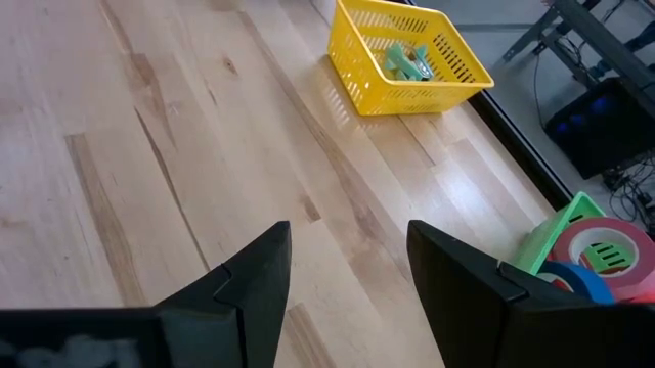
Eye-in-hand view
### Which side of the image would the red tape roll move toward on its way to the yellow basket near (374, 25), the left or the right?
left

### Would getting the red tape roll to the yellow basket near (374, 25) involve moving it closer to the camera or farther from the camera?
farther

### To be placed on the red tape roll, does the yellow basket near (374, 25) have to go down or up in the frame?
down

